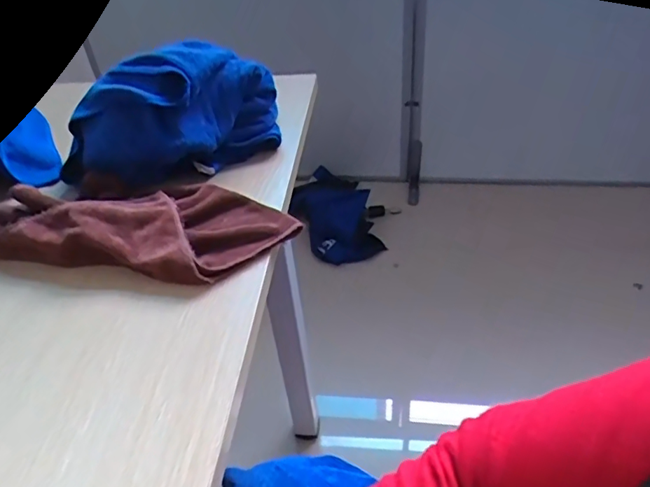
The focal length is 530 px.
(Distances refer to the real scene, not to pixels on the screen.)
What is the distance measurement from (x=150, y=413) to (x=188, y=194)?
12.12 inches

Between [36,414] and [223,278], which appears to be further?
[223,278]

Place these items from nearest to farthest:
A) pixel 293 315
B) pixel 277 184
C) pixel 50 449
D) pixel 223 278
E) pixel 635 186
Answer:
pixel 50 449
pixel 223 278
pixel 277 184
pixel 293 315
pixel 635 186

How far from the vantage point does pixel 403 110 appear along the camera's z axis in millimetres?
2135

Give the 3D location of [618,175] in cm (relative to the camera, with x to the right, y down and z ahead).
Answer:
(122.5, -28.2, 222.9)

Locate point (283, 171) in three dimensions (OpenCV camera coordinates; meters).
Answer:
(-0.057, -0.100, 0.735)

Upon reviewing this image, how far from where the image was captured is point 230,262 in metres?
0.588

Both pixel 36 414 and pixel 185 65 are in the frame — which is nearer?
pixel 36 414

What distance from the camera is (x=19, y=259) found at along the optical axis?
0.651m

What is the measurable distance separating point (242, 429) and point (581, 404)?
1.130m

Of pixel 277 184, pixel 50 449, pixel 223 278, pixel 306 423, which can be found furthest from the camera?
pixel 306 423

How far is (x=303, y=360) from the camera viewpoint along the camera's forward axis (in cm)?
111.6

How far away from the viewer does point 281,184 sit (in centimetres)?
70.9

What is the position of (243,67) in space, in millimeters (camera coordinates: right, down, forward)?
(-116, -251, 759)

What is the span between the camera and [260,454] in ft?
4.272

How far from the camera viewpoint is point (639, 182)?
2244mm

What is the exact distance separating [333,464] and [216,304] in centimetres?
21.8

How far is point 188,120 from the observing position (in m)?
0.693

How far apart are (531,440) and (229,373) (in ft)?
0.989

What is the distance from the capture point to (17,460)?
1.408 ft

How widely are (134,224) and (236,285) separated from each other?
0.481 feet

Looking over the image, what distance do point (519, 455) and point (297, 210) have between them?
5.511ft

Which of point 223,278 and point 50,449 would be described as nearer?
point 50,449
